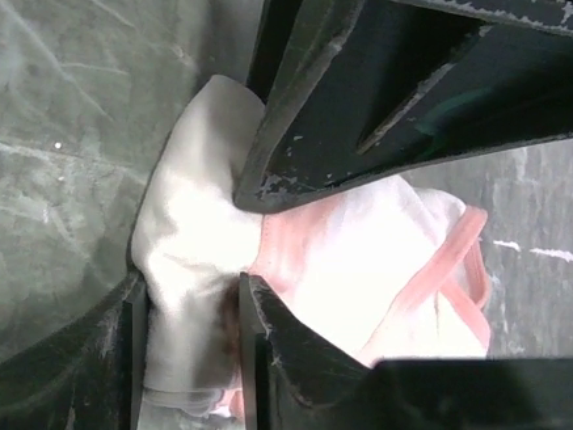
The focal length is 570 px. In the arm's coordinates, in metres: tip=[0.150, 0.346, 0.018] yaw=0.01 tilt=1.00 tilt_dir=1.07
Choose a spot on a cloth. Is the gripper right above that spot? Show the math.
Cloth: pixel (194, 247)
Going straight down, the gripper lands at: (191, 288)
Gap right in the picture ≈ 0.000 m
Gap up in the picture ≈ 0.011 m
Picture right, in the arm's axes = (cos(yaw), sin(yaw)) = (cos(0.01), sin(0.01)) = (1.000, 0.010)
Picture up, in the arm's axes = (-sin(yaw), cos(yaw)) = (-0.010, 1.000)
Move = gap right * picture right + gap up * picture up = 0.000 * (1.000, 0.010) + 0.011 * (-0.010, 1.000) = (0.000, 0.011) m
New position = tip + move = (0.150, 0.346) + (0.000, 0.011) = (0.150, 0.357) m
Length of the move = sqrt(0.000^2 + 0.011^2) = 0.011 m
Lined up (within 0.02 m)? 0.011 < 0.02, so yes
